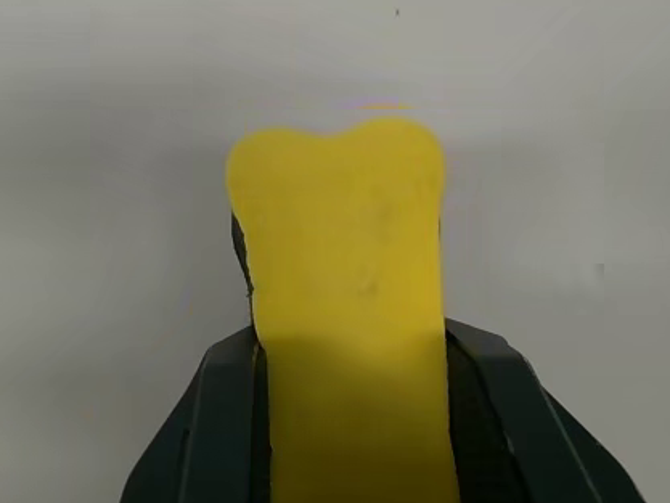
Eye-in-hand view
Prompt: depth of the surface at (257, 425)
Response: 0.071 m.

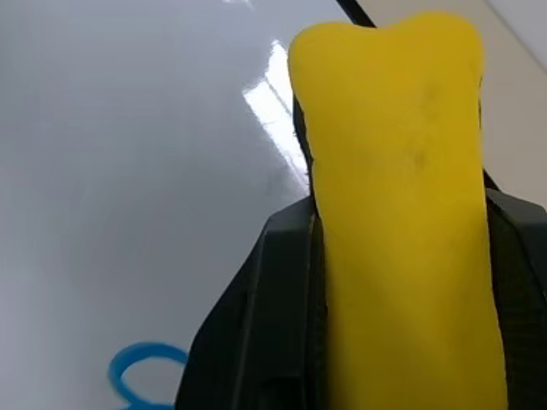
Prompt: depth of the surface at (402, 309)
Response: 0.081 m.

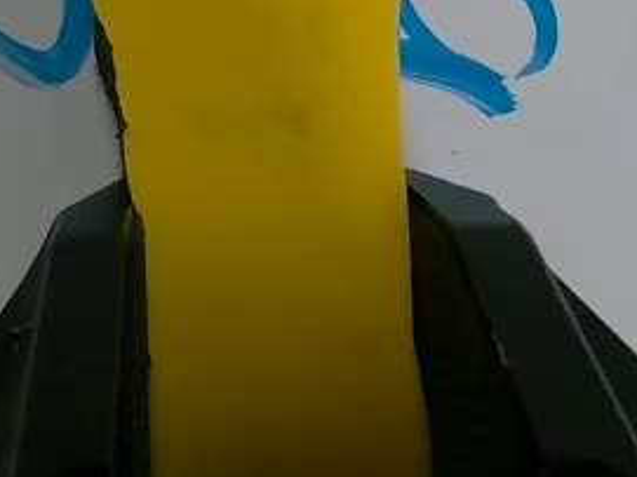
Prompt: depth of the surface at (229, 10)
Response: 0.087 m.

